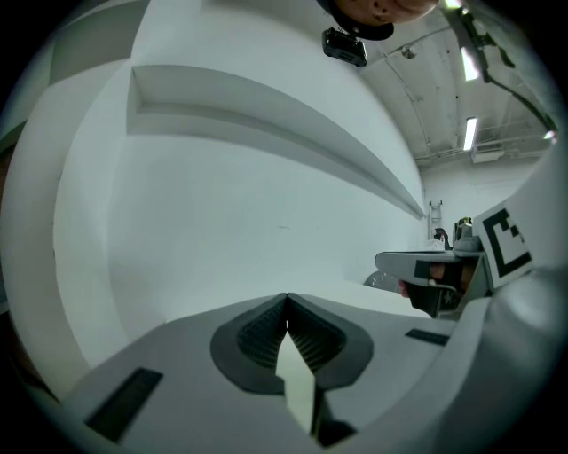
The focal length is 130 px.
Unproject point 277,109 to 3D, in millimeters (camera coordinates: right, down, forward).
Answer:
(-22, -434, 398)

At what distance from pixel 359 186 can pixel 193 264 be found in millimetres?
968

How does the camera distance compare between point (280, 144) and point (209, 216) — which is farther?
point (280, 144)

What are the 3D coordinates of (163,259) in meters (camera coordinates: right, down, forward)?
(-0.333, 0.090, 0.294)

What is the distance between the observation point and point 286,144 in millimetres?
506

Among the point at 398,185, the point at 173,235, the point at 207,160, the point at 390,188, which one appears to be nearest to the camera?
the point at 173,235

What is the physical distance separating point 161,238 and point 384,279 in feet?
3.693

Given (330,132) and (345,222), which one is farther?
(345,222)

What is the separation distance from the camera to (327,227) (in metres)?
0.614

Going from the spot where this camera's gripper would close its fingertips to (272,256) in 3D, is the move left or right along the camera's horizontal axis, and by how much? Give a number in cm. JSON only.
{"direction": "left", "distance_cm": 4.9}

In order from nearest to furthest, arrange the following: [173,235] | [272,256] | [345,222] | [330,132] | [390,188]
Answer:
[173,235] < [272,256] < [330,132] < [345,222] < [390,188]

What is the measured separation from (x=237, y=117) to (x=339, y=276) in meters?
0.863

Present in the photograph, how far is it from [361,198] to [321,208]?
410 millimetres

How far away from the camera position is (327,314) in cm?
7.3

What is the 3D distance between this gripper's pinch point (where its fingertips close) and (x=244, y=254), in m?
0.337

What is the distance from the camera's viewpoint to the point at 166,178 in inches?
11.77

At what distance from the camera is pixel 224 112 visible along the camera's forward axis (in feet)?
1.231

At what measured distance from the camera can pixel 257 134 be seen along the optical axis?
0.442 metres

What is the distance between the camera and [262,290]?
1.455 feet

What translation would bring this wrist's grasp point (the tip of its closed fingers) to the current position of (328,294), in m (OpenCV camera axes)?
(0.192, 0.246, 0.428)

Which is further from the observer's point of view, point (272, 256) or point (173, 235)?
point (272, 256)

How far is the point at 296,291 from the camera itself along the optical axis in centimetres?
51.8

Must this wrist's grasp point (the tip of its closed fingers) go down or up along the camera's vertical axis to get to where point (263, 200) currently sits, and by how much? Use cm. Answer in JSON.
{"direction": "up", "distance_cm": 14.5}

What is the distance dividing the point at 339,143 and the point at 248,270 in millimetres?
713

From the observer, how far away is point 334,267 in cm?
64.1

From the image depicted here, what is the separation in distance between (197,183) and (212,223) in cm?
13.1

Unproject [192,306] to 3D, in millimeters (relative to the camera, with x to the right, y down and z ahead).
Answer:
(-275, 239, 323)
